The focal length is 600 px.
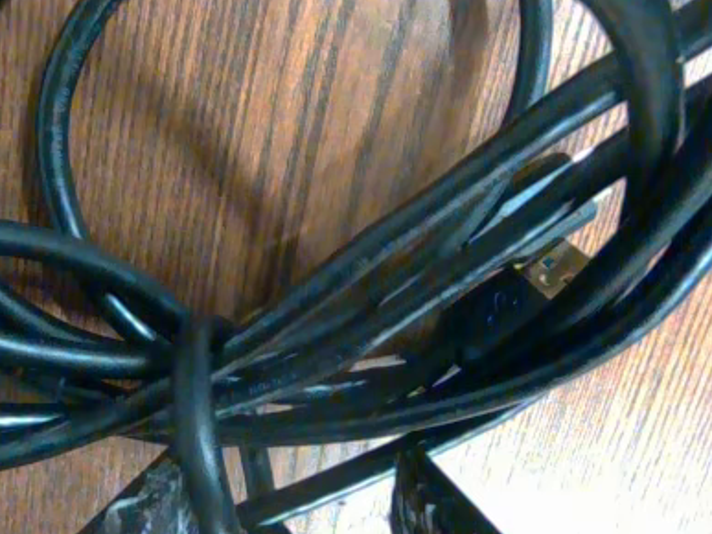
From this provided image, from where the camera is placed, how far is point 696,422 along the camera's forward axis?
5.97 inches

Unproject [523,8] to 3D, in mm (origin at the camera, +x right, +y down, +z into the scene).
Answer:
(31, -49, 115)

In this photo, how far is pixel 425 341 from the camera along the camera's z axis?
0.114 meters

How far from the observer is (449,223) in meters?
0.101

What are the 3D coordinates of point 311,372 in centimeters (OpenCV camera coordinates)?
(-0.7, 1.7, 9.4)

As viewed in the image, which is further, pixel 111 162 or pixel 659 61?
pixel 111 162

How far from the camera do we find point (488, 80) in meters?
0.122

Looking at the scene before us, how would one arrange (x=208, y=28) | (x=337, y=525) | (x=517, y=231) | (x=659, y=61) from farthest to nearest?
(x=337, y=525) → (x=208, y=28) → (x=517, y=231) → (x=659, y=61)

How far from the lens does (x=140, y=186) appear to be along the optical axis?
112mm

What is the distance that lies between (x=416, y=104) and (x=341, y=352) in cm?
5.4

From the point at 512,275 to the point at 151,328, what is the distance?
63mm

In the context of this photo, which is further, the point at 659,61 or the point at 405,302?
the point at 405,302

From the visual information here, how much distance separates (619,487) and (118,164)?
5.44 inches

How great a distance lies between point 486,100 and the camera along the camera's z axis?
0.402ft

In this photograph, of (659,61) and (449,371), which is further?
(449,371)

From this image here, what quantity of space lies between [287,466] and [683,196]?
0.097 m

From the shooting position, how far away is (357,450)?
13.3cm

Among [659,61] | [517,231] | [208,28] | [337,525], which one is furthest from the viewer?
[337,525]

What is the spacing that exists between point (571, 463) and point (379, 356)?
0.201 feet

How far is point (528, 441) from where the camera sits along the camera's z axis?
0.143 metres

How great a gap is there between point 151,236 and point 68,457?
51 millimetres

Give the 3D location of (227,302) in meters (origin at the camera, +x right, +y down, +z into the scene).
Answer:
(-0.027, 0.007, 0.121)

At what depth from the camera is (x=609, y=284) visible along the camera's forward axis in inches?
2.97
